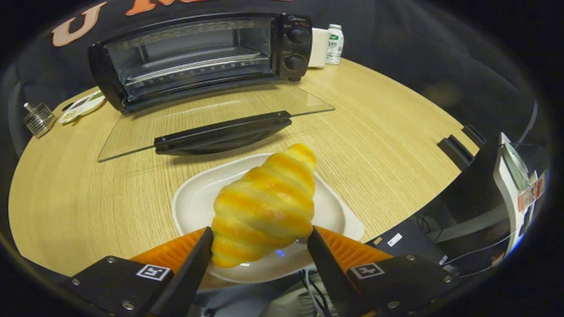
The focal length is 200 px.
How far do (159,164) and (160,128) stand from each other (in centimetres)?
9.0

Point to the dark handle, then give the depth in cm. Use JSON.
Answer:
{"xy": [224, 134], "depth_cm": 20.3}

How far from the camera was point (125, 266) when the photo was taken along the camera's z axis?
0.195ft

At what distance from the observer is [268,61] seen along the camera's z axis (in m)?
0.344

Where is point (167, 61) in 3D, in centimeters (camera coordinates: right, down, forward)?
(-29.1, -29.9, 39.6)

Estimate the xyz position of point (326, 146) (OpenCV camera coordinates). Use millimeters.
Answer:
(62, -19, 272)

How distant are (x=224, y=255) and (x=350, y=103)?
366mm

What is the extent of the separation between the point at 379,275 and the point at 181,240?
12.6 centimetres

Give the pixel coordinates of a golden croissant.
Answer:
[265, 204]

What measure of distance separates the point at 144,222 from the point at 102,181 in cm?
11.4

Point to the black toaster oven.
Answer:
(199, 56)

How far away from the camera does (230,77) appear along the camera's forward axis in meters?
0.332

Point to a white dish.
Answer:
(79, 108)

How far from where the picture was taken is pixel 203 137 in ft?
0.643

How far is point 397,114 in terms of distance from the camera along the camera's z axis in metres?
0.370

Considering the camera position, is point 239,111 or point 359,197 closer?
point 359,197

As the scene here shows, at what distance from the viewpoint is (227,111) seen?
0.310 metres

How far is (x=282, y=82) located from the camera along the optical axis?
1.304 feet

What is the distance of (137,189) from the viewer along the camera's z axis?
0.192 meters

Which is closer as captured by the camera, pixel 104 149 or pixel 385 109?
pixel 104 149

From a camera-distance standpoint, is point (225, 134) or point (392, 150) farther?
point (392, 150)

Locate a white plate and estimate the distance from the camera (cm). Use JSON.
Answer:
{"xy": [193, 200], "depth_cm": 18.5}

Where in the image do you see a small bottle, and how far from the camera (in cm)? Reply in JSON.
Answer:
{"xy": [334, 44], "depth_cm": 53.6}
